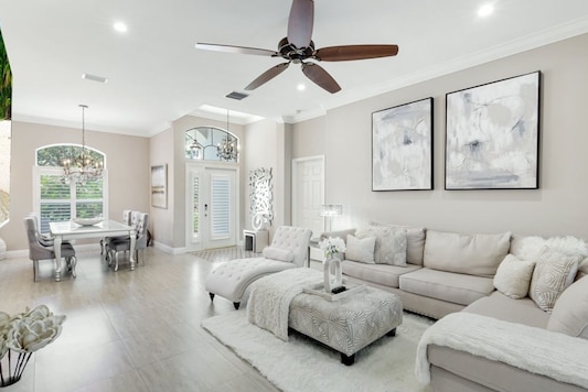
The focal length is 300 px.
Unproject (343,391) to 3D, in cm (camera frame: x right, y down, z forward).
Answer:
(33, 131, 196)

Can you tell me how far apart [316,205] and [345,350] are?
392cm

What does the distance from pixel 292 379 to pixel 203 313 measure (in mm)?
1551

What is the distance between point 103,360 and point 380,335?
2.26m

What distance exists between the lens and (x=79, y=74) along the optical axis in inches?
161

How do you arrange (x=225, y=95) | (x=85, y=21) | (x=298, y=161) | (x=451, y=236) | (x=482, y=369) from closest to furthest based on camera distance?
(x=482, y=369) < (x=85, y=21) < (x=451, y=236) < (x=225, y=95) < (x=298, y=161)

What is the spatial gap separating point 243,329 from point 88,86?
14.2 ft

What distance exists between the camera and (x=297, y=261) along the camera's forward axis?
12.8 feet

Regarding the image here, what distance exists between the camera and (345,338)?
220 cm

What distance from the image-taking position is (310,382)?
2052mm

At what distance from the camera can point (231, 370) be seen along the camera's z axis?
88.0 inches

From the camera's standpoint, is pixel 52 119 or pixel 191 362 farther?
pixel 52 119

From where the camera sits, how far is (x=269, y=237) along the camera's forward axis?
6.90 metres

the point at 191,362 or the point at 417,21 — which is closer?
the point at 191,362

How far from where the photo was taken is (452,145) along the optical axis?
3.74m

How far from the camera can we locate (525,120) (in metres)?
3.21

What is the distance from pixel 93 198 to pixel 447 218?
753cm

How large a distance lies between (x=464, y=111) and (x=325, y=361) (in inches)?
128

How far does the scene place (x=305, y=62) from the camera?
2796 mm

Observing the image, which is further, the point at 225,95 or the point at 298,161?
the point at 298,161

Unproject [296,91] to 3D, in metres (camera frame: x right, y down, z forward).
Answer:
(0.03, -1.66, 4.77)

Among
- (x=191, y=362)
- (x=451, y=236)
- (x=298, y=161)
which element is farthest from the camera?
(x=298, y=161)

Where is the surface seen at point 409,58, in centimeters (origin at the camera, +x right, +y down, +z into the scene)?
(142, -168, 366)
